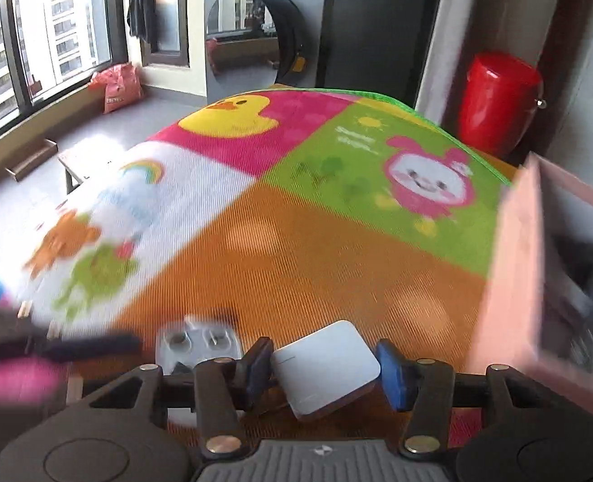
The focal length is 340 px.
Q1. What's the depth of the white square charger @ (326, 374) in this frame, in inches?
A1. 4.7 in from the camera.

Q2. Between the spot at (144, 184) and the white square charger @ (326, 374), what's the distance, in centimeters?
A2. The distance is about 22.3 cm.

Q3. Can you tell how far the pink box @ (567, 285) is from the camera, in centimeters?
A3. I'd estimate 17.0 cm.

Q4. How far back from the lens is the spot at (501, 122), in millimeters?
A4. I'd say 885 mm.

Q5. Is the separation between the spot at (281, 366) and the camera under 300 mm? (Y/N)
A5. Y

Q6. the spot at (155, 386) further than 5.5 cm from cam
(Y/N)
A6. Y

